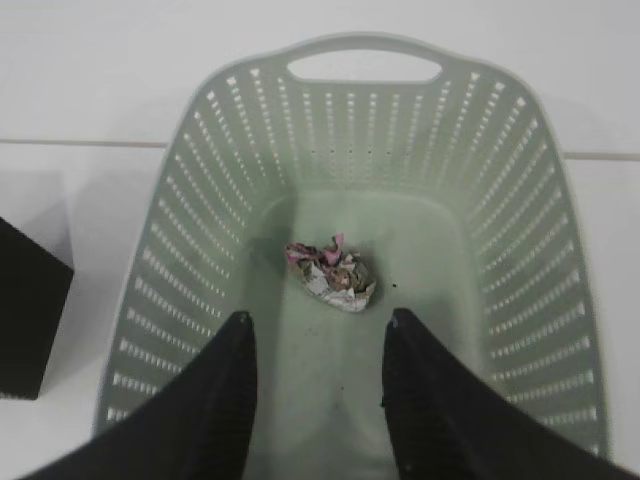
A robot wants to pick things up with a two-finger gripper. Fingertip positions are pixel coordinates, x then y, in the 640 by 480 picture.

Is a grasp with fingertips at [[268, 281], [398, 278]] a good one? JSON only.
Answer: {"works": true}

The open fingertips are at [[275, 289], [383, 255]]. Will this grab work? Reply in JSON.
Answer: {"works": true}

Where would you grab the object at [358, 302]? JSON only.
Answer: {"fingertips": [[280, 266], [387, 293]]}

